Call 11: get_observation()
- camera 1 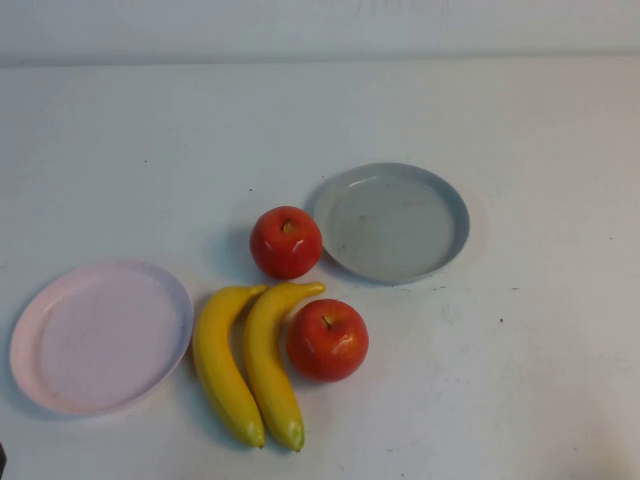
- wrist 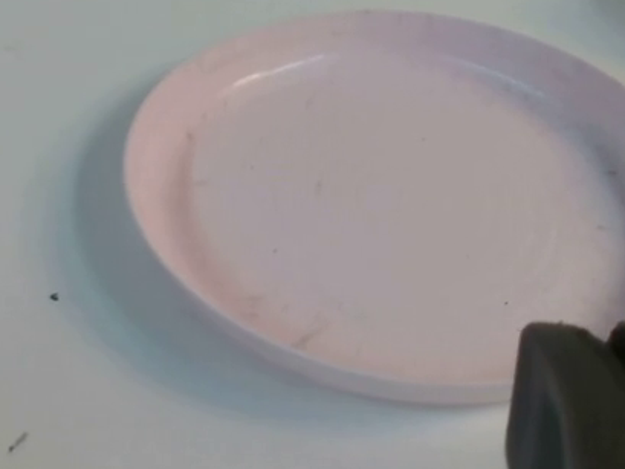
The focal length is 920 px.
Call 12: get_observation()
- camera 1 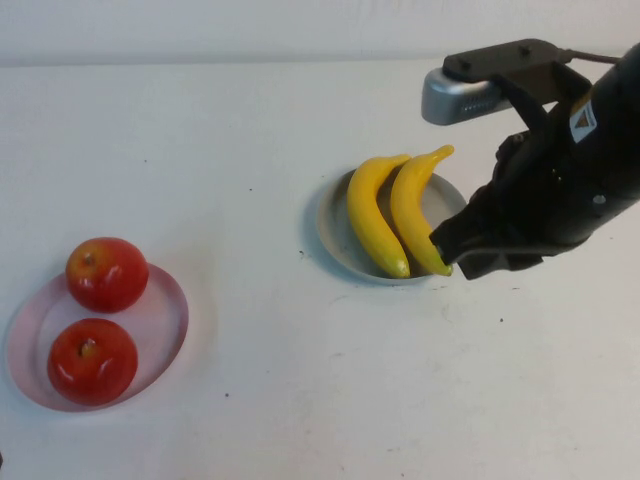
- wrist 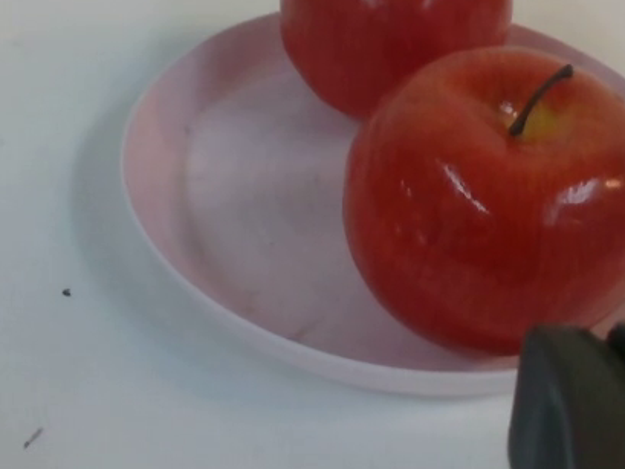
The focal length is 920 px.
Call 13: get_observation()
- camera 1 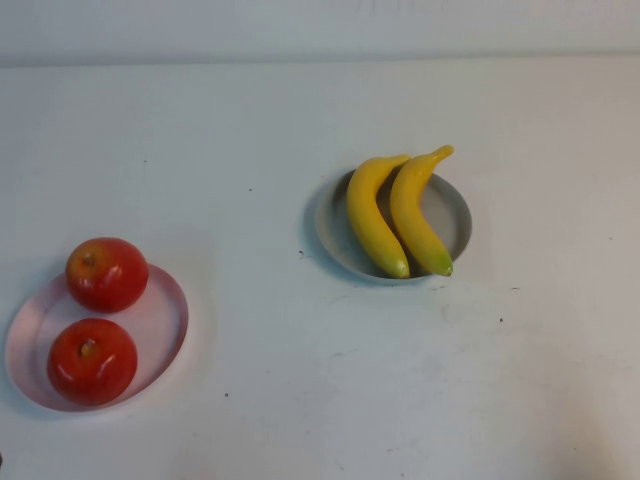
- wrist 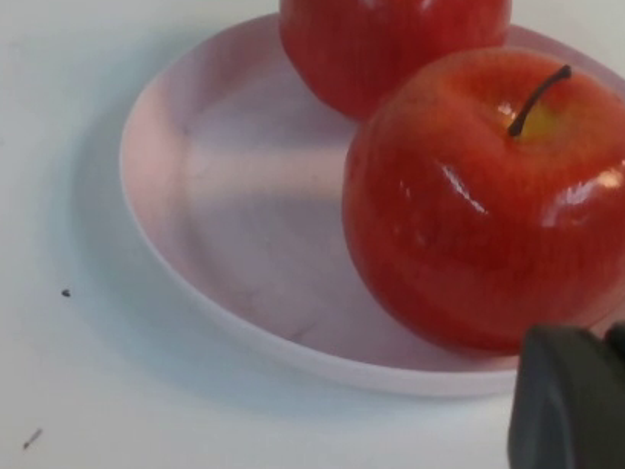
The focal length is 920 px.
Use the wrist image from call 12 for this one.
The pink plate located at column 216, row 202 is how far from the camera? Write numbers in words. Thirty-one centimetres.
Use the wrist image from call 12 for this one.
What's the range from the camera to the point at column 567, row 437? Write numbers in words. Nine centimetres.
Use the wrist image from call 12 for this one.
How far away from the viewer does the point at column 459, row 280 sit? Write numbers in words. Twenty-three centimetres.
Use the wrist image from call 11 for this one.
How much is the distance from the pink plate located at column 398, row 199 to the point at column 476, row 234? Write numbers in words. Three centimetres.
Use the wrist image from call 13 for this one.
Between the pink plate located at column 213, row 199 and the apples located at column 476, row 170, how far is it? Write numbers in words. Eleven centimetres.
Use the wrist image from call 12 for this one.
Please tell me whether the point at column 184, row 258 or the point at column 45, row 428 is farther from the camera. The point at column 184, row 258.
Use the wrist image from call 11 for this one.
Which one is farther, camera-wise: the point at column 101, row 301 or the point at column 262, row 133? The point at column 262, row 133.
